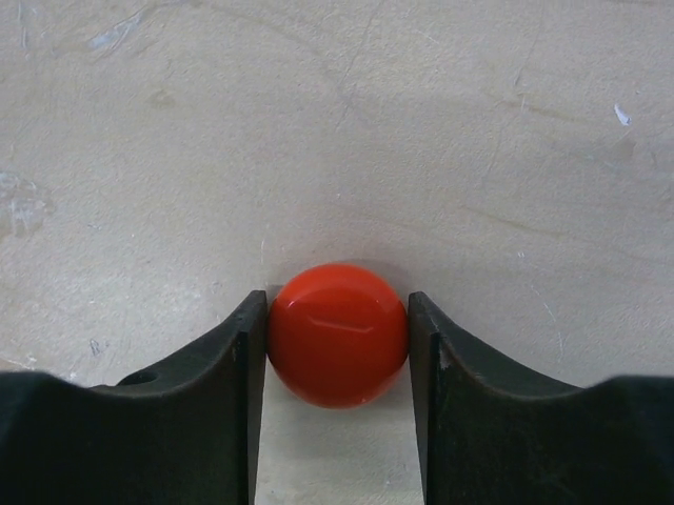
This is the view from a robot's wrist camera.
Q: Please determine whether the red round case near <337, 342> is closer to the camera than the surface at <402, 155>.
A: yes
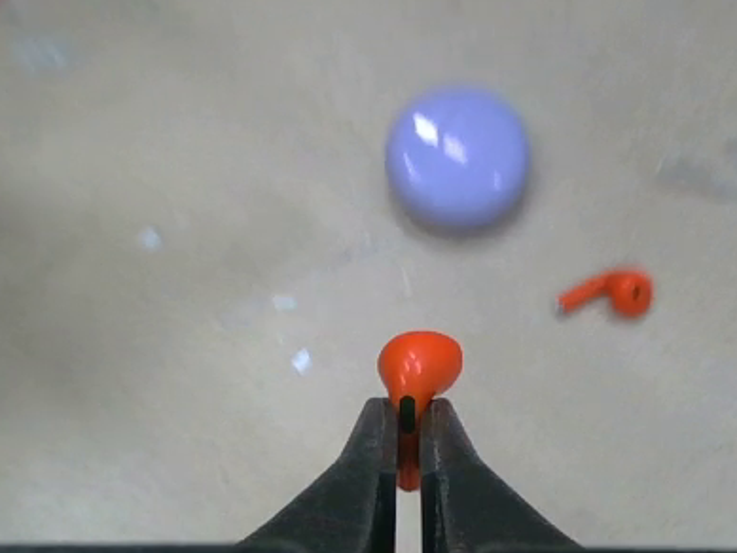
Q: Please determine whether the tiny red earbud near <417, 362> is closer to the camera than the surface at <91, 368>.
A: yes
